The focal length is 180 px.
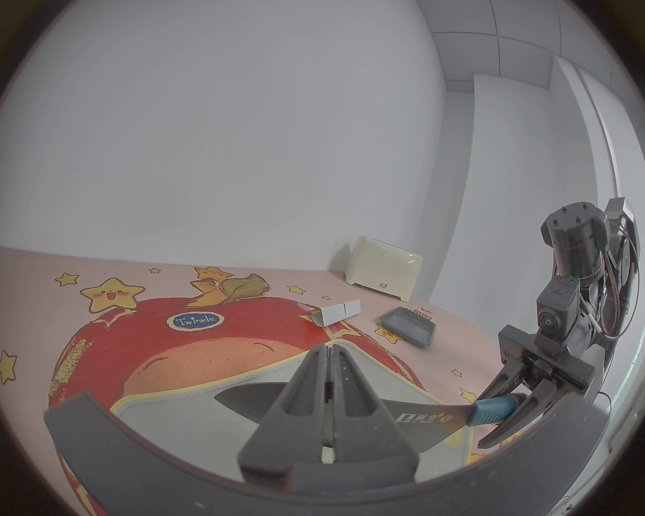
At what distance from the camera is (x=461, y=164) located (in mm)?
1233

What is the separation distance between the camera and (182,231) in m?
0.266

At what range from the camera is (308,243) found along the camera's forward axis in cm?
52.1

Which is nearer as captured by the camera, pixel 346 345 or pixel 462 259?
pixel 346 345

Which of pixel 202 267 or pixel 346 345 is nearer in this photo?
pixel 346 345

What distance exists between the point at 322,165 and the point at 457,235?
3.856 feet

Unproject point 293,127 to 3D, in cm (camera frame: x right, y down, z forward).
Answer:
(-6.8, -29.9, 34.7)

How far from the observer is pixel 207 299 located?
0.717ft

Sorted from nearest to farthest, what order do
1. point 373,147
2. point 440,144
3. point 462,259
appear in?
point 373,147 → point 462,259 → point 440,144

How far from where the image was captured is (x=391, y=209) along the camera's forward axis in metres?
0.878

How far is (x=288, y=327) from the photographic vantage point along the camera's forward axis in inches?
8.99

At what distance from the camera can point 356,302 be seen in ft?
1.092

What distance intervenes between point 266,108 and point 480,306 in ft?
5.076

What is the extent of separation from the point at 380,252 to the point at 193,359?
0.520 meters

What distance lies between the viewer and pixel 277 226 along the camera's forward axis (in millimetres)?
420

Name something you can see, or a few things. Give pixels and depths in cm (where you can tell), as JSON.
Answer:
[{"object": "dark knife", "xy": [412, 424]}, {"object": "small grey plate", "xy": [408, 326], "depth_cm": 34.8}]

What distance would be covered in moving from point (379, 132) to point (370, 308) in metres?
0.652

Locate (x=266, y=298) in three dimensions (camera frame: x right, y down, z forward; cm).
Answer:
(-9.6, 6.8, 29.0)
